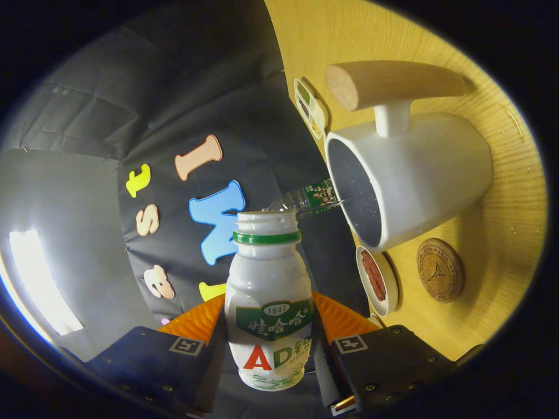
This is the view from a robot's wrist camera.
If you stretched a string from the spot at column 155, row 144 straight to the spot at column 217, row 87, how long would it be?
roughly 593 millimeters
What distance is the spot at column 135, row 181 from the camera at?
roughly 1051 millimeters
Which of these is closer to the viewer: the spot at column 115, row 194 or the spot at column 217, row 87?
the spot at column 217, row 87
